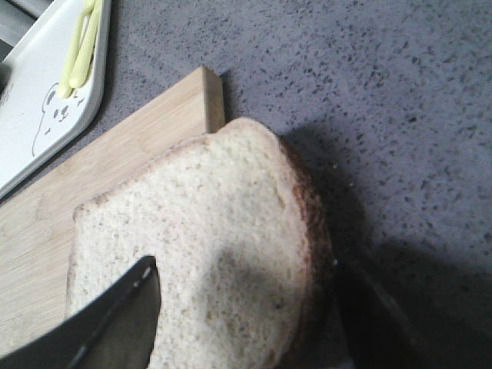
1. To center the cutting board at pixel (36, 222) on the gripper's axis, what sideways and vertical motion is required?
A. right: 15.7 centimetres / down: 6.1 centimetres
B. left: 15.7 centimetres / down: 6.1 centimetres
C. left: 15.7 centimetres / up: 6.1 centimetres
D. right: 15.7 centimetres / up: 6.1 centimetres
B
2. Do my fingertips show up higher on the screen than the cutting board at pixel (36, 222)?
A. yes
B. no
B
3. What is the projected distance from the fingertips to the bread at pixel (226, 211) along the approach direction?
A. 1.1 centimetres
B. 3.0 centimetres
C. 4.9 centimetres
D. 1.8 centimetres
B
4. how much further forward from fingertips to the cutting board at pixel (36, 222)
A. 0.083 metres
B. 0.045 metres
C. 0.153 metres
C
